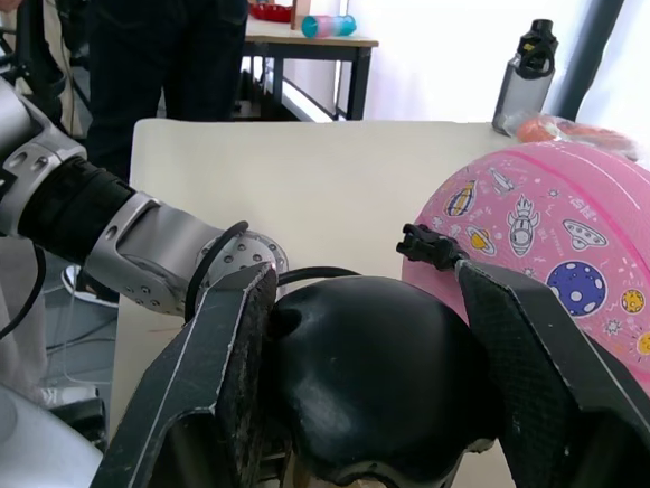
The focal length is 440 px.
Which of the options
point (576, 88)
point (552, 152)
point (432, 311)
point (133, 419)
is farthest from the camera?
point (576, 88)

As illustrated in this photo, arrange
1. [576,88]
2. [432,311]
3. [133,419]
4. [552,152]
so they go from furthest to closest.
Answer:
1. [576,88]
2. [552,152]
3. [432,311]
4. [133,419]

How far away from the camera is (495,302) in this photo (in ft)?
0.25

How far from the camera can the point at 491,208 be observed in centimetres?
21.9

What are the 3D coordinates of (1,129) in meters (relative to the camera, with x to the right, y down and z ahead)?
(-0.178, -0.063, 0.240)

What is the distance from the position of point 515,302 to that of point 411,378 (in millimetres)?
21

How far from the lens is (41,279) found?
34.7 centimetres

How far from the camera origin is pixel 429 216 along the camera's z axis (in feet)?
0.82

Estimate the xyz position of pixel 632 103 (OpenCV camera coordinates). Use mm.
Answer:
(596, -272, 847)

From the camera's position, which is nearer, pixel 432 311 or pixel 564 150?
pixel 432 311

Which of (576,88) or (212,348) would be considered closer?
(212,348)

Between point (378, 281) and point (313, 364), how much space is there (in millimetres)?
24

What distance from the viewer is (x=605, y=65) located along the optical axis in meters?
0.90

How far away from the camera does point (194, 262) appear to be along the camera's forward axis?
0.26 metres

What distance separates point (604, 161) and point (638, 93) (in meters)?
0.81

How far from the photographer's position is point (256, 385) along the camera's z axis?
0.07 m

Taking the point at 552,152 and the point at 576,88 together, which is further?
the point at 576,88

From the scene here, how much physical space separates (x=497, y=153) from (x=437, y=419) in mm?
215

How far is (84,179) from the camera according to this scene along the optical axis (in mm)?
252

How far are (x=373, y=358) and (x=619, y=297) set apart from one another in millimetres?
167

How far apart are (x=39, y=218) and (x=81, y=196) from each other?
0.082 ft

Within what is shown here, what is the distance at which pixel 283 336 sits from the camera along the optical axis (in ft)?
0.27

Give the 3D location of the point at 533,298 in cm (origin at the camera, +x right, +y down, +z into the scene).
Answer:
(3.4, 0.9, 7.1)
